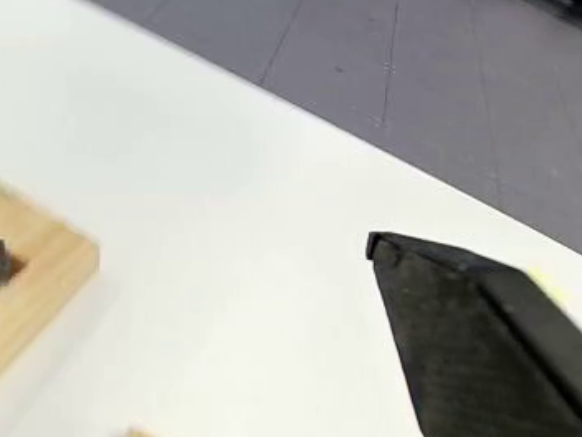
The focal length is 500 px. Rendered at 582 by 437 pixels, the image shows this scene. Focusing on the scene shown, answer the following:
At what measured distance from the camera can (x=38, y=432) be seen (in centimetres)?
22.1

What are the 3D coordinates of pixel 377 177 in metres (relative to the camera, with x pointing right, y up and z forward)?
(0.073, 0.035, 0.452)

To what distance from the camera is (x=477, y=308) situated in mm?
73

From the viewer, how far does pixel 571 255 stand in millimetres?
477

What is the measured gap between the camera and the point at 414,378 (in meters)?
0.092

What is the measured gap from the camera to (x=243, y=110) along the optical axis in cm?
44.7

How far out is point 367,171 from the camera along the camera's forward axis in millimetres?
454

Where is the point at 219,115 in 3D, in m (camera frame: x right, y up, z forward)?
(-0.063, 0.090, 0.429)

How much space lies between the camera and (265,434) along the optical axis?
26.7 centimetres

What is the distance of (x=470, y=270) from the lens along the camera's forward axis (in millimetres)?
77

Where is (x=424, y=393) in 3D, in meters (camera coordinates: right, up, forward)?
(0.021, -0.028, 0.088)

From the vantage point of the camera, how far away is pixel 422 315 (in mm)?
88
